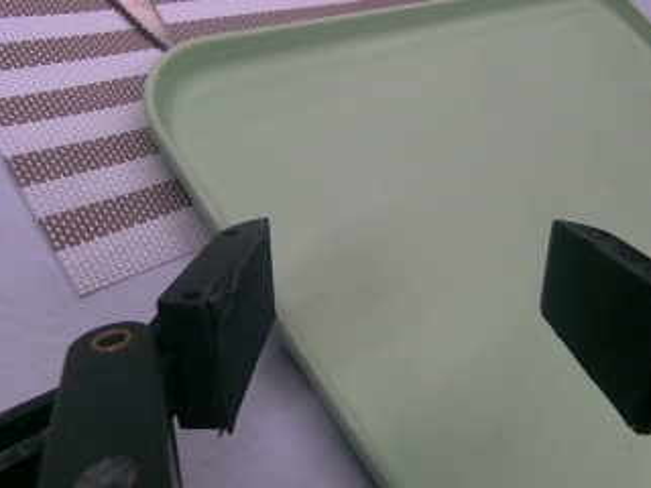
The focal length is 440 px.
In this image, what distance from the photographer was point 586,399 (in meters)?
0.15

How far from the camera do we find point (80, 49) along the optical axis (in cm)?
16.3

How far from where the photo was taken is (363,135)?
183 mm

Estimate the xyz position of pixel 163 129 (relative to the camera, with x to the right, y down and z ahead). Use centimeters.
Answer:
(-4.9, -3.5, 14.0)

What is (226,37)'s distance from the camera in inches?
6.62

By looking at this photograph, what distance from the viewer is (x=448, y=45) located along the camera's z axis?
232 mm

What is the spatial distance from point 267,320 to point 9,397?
2.58 inches

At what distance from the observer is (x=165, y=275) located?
0.440 ft

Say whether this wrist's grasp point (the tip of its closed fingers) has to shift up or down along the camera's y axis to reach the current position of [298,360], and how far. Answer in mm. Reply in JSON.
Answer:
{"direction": "down", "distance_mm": 30}

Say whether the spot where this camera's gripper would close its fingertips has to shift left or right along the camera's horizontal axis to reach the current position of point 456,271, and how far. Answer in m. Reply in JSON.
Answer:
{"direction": "right", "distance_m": 0.030}

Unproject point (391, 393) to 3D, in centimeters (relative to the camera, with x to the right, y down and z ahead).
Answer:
(2.0, 4.6, 13.3)

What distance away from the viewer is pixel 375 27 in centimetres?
21.0

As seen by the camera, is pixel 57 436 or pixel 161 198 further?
pixel 161 198

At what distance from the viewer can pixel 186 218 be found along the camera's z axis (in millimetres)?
144

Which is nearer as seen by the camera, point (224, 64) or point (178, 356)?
point (178, 356)

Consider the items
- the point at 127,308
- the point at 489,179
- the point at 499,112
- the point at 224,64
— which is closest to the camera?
the point at 127,308

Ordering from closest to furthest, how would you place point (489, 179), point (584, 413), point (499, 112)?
point (584, 413) → point (489, 179) → point (499, 112)

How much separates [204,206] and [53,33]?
9.1cm

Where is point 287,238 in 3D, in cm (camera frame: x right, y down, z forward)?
(-1.2, -0.2, 14.8)

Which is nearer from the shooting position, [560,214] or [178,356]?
[178,356]

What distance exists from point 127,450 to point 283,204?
11.2cm

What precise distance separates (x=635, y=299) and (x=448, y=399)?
0.267ft

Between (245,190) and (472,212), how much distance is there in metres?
0.09

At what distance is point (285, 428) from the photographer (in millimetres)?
124

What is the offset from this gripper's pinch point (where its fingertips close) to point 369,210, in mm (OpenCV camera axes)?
(-3, -15, 55)

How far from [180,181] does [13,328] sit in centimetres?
6.1

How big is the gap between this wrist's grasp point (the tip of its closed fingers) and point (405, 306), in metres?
0.05
